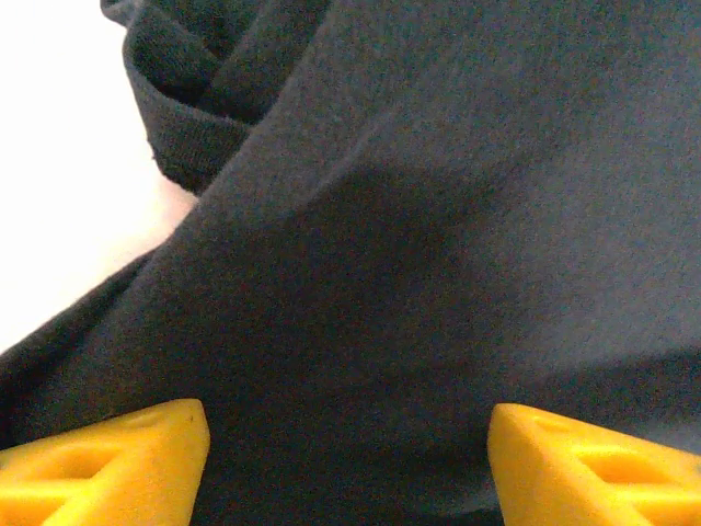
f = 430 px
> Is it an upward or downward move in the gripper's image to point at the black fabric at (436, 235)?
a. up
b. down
a. up
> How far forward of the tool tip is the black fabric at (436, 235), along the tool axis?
0.8 inches
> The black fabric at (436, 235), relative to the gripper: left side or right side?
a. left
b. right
b. right
